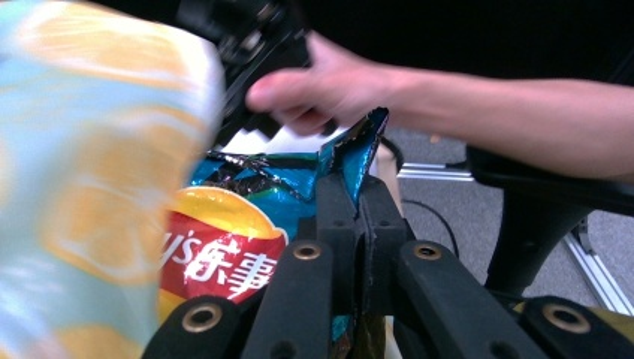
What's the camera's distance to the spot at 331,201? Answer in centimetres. About 9.4 centimetres
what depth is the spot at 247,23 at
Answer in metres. About 0.205 metres
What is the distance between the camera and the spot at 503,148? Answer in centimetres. About 29.5 centimetres
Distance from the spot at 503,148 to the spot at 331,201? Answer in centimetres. About 26.2 centimetres
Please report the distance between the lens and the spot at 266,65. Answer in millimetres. About 207 millimetres
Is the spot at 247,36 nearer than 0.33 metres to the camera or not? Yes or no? Yes
